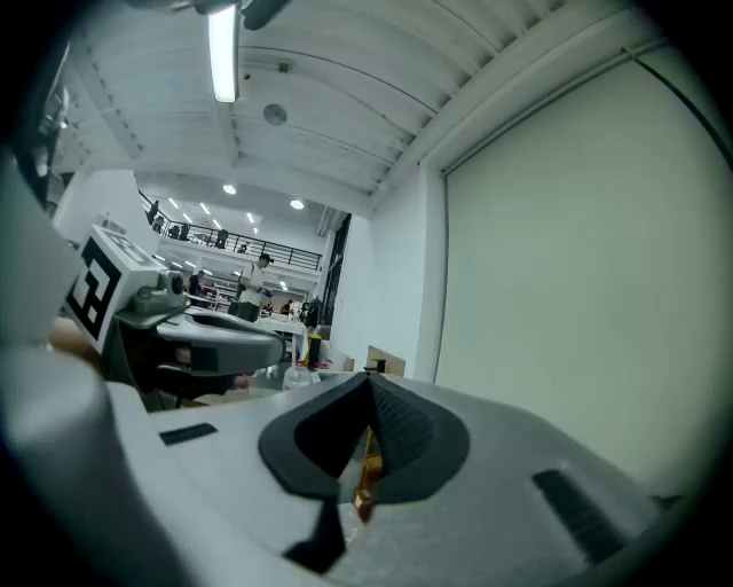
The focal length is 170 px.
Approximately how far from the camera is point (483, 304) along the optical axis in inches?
32.94

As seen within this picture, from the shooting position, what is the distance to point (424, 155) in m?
1.355

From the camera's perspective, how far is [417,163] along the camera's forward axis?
1.469 m

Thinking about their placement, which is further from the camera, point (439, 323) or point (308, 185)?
point (308, 185)

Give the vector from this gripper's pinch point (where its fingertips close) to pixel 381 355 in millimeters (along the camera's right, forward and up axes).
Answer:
(126, 1238, -518)

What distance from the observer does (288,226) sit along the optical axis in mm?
6627

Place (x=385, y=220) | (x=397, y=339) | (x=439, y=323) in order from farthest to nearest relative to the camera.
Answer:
(x=385, y=220), (x=397, y=339), (x=439, y=323)

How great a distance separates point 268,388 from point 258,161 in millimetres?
2818

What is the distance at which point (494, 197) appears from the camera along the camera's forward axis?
868mm

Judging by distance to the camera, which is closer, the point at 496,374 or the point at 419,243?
the point at 496,374

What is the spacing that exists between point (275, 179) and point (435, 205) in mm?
1948

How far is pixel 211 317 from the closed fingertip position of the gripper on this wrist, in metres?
0.147

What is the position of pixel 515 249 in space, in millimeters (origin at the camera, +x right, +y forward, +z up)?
(770, 715, 193)

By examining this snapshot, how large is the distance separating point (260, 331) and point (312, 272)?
24.997 ft

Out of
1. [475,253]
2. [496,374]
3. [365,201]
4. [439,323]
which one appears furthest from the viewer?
[365,201]

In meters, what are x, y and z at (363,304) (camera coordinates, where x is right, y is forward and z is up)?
(-0.045, 2.007, -0.211)

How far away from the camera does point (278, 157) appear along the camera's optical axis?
5.484 feet

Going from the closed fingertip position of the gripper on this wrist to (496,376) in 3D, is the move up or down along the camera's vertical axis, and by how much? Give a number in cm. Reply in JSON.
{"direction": "down", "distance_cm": 38.6}

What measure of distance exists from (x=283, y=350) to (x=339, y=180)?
247.4 cm

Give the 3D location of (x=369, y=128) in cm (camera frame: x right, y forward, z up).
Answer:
(1.8, 132.9, 154.4)

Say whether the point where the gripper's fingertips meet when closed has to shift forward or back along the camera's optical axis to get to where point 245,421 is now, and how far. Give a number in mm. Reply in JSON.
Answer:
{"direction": "back", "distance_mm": 63}

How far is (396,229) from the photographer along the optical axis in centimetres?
163.3

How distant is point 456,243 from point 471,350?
2.359ft

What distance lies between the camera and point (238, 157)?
157.2 centimetres

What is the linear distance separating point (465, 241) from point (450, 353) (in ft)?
2.426

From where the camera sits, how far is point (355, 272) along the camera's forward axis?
8.515ft

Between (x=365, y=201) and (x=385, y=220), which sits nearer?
(x=385, y=220)
